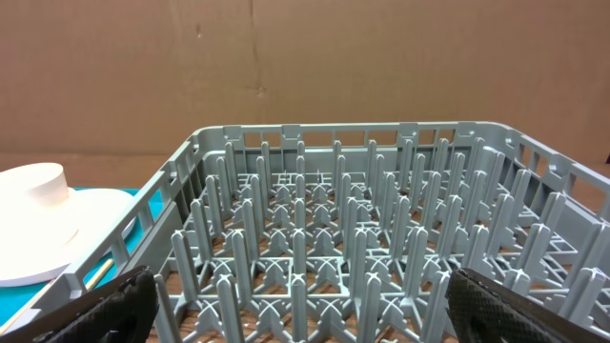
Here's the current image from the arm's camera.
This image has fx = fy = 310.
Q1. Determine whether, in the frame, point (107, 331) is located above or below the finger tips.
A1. below

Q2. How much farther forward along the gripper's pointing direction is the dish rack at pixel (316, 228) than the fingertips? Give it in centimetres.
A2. 23 cm

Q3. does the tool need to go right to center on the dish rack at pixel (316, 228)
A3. yes

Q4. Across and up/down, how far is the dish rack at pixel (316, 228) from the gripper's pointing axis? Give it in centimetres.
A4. right: 2 cm, down: 14 cm

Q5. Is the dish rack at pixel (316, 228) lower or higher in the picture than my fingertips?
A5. higher

